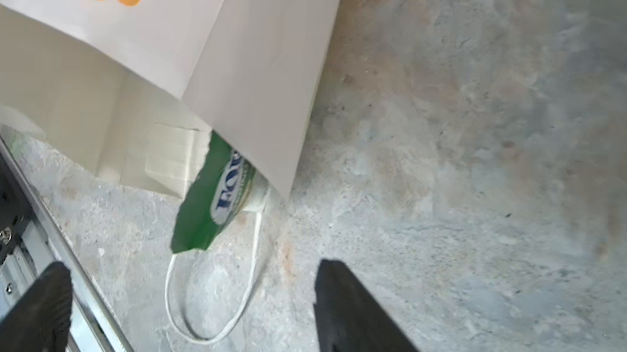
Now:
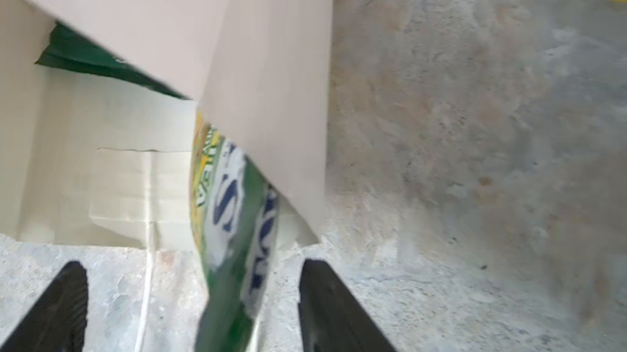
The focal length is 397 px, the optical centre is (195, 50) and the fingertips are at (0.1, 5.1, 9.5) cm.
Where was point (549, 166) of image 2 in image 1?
[564, 129]
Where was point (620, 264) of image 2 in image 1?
out of view
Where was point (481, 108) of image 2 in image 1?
[503, 83]
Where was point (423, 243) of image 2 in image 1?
[454, 198]
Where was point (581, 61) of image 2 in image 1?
[591, 38]
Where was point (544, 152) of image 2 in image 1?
[560, 117]
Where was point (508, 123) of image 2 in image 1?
[527, 95]
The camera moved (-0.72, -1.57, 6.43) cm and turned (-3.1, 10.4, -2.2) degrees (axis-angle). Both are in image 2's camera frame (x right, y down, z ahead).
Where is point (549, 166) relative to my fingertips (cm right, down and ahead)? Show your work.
Same point in image 1: (564, 129)
Lens distortion: small
Corrected for the turn = (564, 129) rotated by (3.1, -10.4, 2.2) degrees = (443, 109)
Disparity in x = 443 − 549 = -106 px
Pixels from centre = 443 − 195 = 248 px
Depth = (focal length × move right − pixels from centre × move ahead) ÷ disparity = (397 × (-0.72) − 248 × 6.43) ÷ (-106) = (-285.84 − 1594.64) ÷ (-106) = -1880.48 ÷ (-106) = 17.7 cm
Right of the camera ≈ 15.9 cm
Down from the camera ≈ 4.8 cm
From the fingertips = (right, down, depth) − fingertips = (15.9, 4.8, 17.7) − (0.1, 5.1, 9.5) = (15.8, -0.3, 8.2) cm
Would closing now pinch that exact spot? no
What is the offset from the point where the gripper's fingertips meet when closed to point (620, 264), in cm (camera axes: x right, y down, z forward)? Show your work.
Same point in image 1: out of view, so can't triangulate
Depth ≈ 16.2 cm
Right of the camera ≈ 17.5 cm
Down from the camera ≈ 8.1 cm
From the fingertips = (right, down, depth) − fingertips = (17.5, 8.1, 16.2) − (0.1, 5.1, 9.5) = (17.4, 3.0, 6.7) cm
Would closing now pinch that exact spot? no
